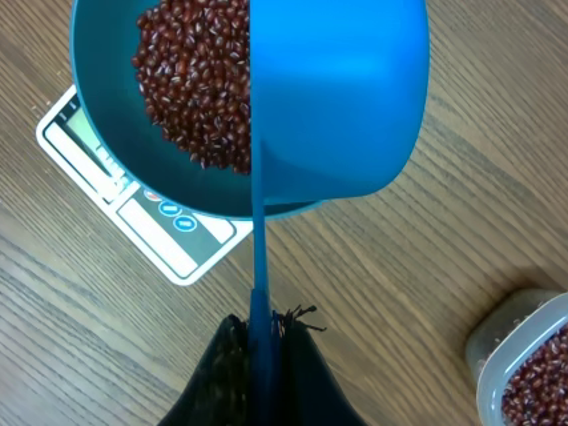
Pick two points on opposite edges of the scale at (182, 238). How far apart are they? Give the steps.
Actual size ≈ 15.4 cm
Edge pixels: (42, 121), (220, 259)
Size in the image = √((220 − 42)² + (259 − 121)²) = 225 px
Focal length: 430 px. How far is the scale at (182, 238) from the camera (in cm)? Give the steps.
Distance = focal length × actual size / size in the image = 430 × 15.4 / 225 = 29.4 cm
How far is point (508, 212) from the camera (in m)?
0.312
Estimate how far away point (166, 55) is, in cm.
24.6
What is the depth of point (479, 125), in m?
0.307
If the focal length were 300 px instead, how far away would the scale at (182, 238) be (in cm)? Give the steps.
Distance = focal length × actual size / size in the image = 300 × 15.4 / 225 = 20.5 cm
